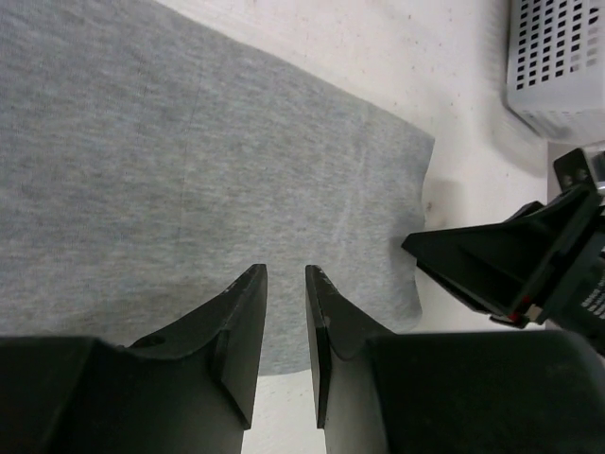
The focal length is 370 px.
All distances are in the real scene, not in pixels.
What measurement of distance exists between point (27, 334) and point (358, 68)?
24.3 centimetres

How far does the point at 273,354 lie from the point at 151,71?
16.0 cm

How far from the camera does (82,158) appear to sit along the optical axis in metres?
0.145

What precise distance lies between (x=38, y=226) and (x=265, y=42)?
0.146 metres

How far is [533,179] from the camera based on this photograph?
52.9cm

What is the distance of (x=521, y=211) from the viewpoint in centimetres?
29.1

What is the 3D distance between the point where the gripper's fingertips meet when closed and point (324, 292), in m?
0.043

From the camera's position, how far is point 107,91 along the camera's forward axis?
15.0 centimetres

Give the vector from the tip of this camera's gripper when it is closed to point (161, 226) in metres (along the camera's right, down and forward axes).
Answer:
(-0.056, -0.019, 0.018)

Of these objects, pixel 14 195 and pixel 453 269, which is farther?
pixel 453 269

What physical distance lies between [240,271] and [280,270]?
0.028 m

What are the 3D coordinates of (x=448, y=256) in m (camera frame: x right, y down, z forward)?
(0.107, 0.017, 0.256)

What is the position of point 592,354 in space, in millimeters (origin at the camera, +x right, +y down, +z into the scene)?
(27, 11, 33)

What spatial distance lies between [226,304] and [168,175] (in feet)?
0.300

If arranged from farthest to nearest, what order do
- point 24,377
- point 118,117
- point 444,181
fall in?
1. point 444,181
2. point 118,117
3. point 24,377

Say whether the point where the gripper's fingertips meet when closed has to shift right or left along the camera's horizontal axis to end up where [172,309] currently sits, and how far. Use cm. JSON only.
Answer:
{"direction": "left", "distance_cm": 5.3}

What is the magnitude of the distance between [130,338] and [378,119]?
0.718 ft

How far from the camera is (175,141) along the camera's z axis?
6.72 inches

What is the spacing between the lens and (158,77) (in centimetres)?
16.4

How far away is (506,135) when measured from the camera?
1.477ft

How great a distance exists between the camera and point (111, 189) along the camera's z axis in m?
0.153

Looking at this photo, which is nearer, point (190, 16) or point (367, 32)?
point (190, 16)

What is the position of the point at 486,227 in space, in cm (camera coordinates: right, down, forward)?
(13.0, -0.3, 25.0)

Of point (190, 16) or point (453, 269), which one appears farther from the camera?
point (453, 269)

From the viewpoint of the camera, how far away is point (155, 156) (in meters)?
0.165

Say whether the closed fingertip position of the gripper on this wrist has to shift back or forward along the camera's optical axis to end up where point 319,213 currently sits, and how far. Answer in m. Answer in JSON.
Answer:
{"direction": "forward", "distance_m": 0.086}

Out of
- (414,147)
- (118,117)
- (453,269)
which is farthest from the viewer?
(414,147)
